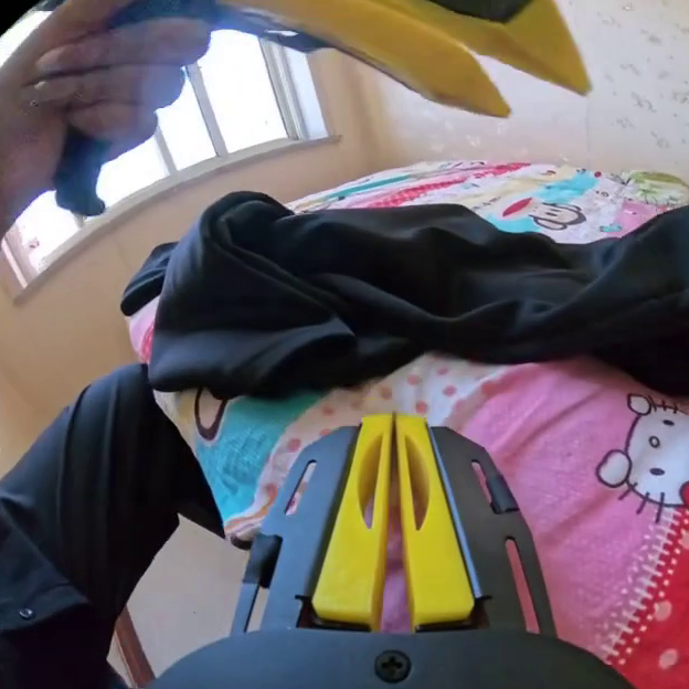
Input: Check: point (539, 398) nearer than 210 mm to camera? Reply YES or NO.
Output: YES
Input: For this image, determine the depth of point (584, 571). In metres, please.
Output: 0.066 m
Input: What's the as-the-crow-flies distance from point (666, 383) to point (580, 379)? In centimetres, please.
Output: 5.7 cm
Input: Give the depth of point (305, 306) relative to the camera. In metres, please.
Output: 0.191 m
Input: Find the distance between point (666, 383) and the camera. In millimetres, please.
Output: 113 mm
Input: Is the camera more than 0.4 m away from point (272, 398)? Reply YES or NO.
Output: NO
